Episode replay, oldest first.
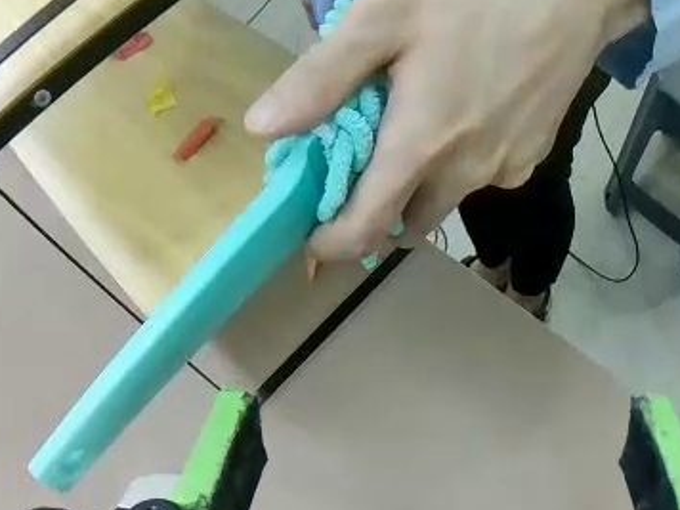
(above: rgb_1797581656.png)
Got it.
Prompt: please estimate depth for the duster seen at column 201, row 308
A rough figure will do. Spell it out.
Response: twenty-two centimetres

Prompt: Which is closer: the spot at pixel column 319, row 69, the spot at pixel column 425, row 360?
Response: the spot at pixel column 319, row 69

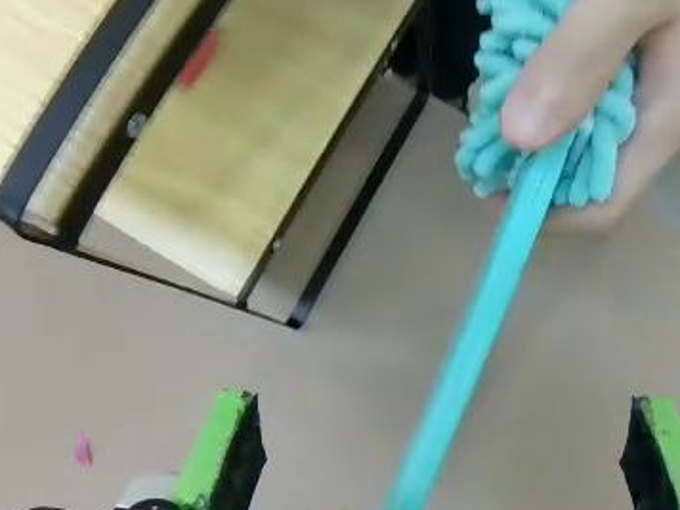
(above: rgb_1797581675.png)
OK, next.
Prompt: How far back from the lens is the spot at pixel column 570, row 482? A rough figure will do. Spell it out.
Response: forty-six centimetres

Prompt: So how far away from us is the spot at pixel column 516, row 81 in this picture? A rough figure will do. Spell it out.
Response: seventeen centimetres

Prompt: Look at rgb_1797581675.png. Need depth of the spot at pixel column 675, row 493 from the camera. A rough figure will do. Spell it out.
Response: ten centimetres

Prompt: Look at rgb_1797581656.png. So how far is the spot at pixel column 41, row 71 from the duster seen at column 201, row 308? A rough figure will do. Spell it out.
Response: twelve centimetres

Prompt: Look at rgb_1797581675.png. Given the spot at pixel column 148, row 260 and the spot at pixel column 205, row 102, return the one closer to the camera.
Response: the spot at pixel column 205, row 102

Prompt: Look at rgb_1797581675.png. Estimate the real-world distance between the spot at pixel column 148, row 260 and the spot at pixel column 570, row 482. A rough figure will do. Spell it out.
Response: thirty-six centimetres

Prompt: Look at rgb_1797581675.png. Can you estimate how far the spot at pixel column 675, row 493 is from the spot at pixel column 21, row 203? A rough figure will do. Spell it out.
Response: fifteen centimetres

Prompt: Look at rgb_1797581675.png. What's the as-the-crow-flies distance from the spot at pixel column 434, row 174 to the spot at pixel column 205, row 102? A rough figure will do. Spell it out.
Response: twenty centimetres

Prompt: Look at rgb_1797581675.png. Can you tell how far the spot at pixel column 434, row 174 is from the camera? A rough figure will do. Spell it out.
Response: fifty-one centimetres

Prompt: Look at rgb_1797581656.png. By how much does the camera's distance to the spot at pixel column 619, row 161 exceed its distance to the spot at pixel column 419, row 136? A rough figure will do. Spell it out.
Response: one hundred twenty centimetres

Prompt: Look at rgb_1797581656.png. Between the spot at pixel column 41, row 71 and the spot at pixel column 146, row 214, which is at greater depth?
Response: the spot at pixel column 146, row 214

